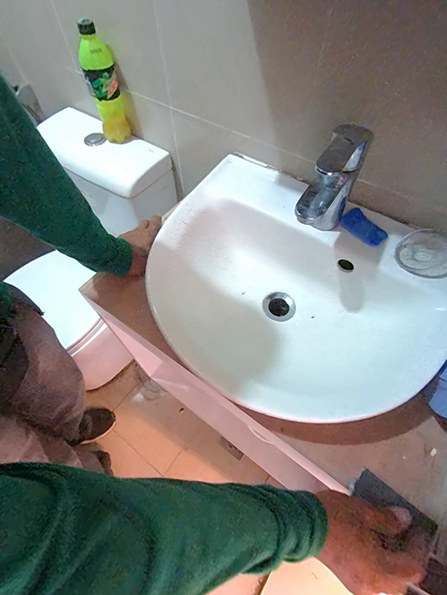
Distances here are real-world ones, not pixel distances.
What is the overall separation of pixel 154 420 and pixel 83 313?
1.605 feet

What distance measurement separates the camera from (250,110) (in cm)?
50.8

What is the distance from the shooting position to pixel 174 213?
1.700ft

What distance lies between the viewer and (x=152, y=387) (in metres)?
1.143

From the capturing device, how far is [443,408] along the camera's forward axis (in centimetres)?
35.5

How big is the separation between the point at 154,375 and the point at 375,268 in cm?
75.0

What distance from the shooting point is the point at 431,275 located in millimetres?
423

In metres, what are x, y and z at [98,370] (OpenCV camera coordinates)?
(-0.500, 0.290, 1.141)

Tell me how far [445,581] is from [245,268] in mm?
503

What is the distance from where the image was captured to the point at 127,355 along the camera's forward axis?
3.850ft

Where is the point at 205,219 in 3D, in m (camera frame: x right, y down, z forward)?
(-0.035, -0.149, 0.545)

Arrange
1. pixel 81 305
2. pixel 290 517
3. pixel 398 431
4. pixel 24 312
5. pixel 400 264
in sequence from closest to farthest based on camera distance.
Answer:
pixel 290 517
pixel 398 431
pixel 400 264
pixel 24 312
pixel 81 305

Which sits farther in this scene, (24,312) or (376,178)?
(24,312)

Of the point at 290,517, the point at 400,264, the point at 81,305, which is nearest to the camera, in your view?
the point at 290,517

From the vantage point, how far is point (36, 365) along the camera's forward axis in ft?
1.792

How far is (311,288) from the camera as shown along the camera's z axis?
1.799ft

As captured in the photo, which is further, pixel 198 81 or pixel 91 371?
pixel 91 371

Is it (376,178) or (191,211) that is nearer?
(376,178)

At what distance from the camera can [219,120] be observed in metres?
0.560

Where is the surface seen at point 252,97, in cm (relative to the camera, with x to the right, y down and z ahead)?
(4.9, -34.2, 49.0)

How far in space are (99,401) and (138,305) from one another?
0.753 meters

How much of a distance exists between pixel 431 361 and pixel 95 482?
0.422 m

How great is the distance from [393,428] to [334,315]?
20.0cm
